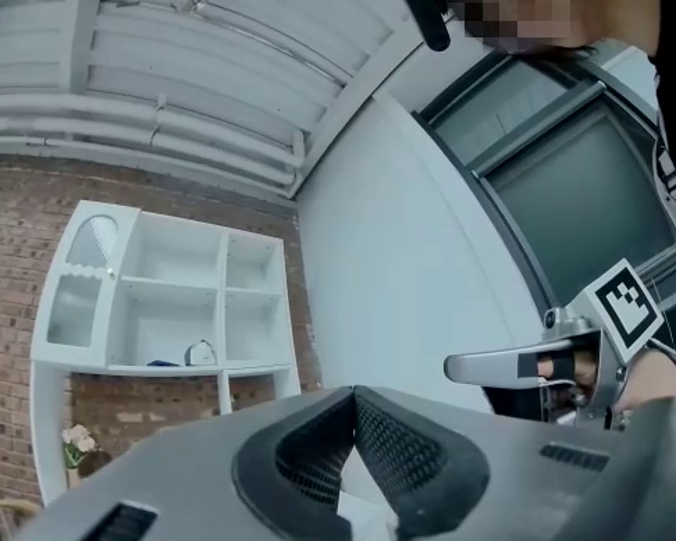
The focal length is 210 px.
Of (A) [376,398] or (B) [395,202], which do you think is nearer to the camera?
(A) [376,398]

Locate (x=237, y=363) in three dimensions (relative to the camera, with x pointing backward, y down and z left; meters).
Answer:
(-0.700, 0.340, 0.380)

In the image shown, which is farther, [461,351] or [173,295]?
[173,295]

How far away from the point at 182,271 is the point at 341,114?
4.604ft

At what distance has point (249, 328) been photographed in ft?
3.352

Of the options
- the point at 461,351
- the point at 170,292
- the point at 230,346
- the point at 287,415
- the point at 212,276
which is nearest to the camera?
the point at 287,415

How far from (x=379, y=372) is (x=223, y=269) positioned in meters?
0.817

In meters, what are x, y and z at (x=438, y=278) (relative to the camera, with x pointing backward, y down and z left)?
(-0.717, 0.027, -0.368)

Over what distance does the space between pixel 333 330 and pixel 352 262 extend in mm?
399

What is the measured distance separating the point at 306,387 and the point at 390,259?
0.853 meters

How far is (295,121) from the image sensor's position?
57.60 inches

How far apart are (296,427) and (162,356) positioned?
40.56 inches

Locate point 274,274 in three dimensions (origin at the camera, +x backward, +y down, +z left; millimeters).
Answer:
(-1078, 20, 331)

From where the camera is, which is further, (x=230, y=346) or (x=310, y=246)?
(x=310, y=246)

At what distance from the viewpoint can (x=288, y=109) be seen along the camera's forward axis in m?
1.365

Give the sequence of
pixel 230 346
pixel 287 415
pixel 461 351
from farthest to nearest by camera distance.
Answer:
pixel 230 346 → pixel 461 351 → pixel 287 415

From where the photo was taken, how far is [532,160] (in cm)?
69.3

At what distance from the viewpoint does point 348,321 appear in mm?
1066

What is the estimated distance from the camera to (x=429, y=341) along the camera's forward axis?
70.3 cm

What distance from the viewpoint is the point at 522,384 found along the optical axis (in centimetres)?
10.8

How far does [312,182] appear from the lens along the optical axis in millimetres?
1654

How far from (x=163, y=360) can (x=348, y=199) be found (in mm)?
1249

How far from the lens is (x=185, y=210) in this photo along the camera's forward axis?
1175 millimetres
